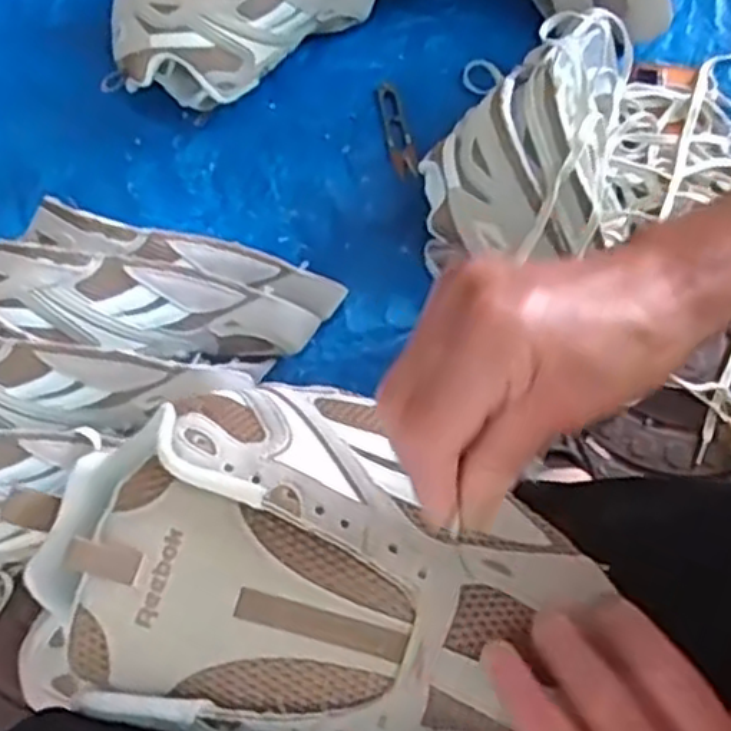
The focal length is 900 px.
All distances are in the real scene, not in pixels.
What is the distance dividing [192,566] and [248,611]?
0.026 meters

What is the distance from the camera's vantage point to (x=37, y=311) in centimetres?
61.2

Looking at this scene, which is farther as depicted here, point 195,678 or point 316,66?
point 316,66

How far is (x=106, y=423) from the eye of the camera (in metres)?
0.640

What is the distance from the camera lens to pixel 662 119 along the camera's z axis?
808 mm

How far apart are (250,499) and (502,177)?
400 millimetres

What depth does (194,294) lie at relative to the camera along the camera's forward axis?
2.106 feet

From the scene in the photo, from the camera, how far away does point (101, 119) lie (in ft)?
2.747

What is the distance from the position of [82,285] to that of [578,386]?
17.49 inches

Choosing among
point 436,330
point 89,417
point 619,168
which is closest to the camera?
point 436,330

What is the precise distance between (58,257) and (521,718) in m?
0.452

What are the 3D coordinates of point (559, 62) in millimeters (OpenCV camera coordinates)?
(145, -226, 660)

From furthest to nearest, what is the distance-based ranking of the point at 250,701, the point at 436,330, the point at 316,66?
the point at 316,66 → the point at 250,701 → the point at 436,330

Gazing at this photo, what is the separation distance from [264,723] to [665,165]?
62.7 cm

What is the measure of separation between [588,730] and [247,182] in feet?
2.046

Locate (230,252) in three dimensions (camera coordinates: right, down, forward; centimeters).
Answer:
(-9.8, -8.2, 65.6)

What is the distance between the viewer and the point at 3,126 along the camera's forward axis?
831 mm

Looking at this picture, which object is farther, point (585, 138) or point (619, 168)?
point (619, 168)

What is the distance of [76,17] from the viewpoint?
891 mm

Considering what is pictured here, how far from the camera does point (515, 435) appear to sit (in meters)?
0.264

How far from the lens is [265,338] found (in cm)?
68.2

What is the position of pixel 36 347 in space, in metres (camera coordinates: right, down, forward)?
(-0.214, -0.012, 0.595)

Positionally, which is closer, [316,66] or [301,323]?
[301,323]
